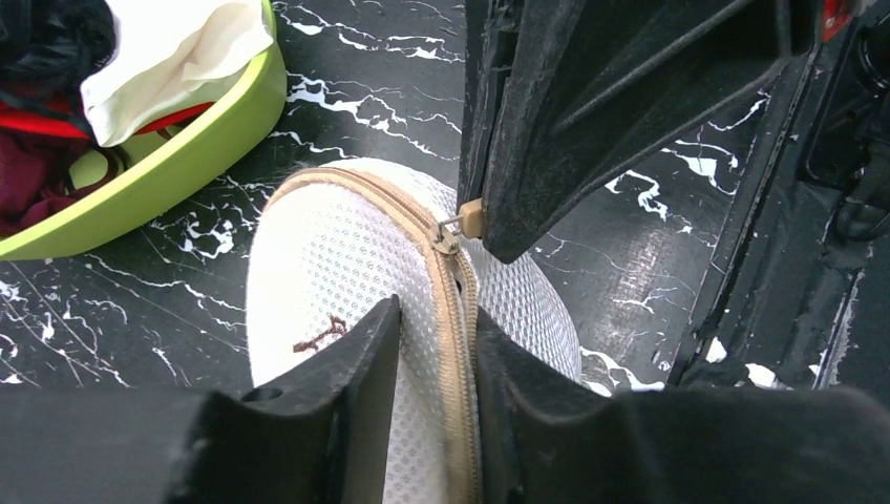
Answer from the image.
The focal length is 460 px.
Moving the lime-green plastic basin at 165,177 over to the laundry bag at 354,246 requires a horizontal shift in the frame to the right.
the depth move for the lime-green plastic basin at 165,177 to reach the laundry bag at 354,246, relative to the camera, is closer
